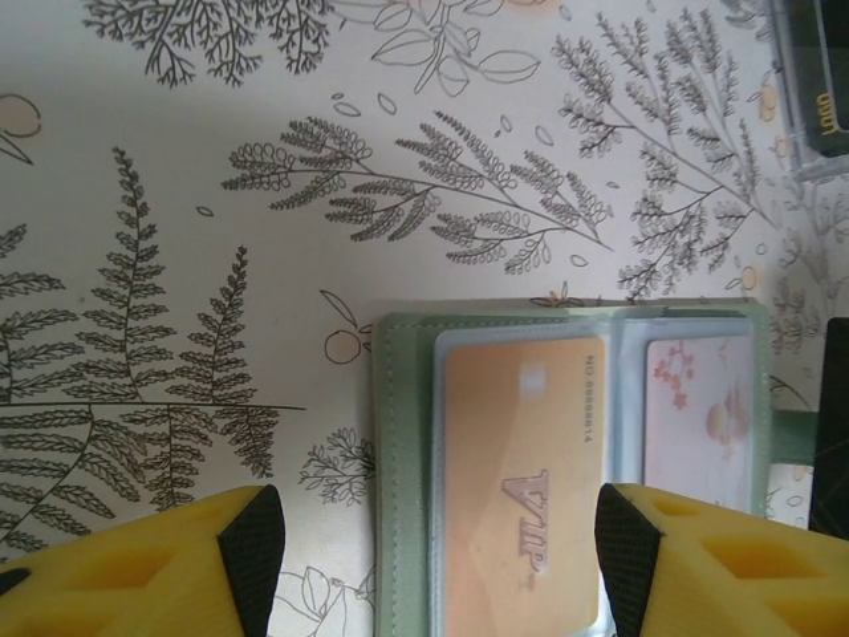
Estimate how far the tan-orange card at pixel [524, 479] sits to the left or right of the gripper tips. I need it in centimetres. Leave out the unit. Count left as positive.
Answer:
-2
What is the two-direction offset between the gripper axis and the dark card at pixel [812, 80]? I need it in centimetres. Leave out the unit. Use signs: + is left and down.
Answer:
[-14, -7]
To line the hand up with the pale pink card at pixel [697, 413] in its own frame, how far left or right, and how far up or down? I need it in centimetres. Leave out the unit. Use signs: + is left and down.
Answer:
[-9, 3]
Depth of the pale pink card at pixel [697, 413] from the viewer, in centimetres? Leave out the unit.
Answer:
17
